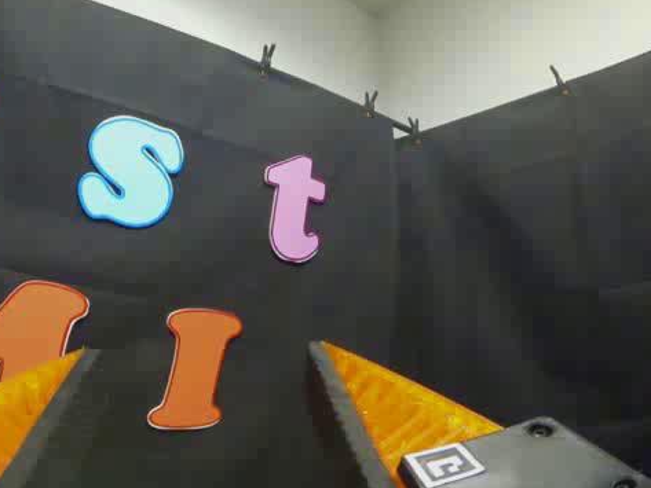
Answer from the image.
[INFO] closest to lens, the surface at (515, 414) or the surface at (119, 92): the surface at (119, 92)
[INFO] closest to lens, the surface at (549, 128) or the surface at (7, 344): the surface at (7, 344)
[INFO] closest to lens, the surface at (14, 278) or the surface at (468, 250): the surface at (14, 278)
[INFO] measured depth of the surface at (168, 237): 71 cm
[INFO] Distance (the surface at (168, 237), the surface at (468, 250)): 63 cm
[INFO] spatial distance the surface at (7, 344) to the surface at (119, 92): 52 cm
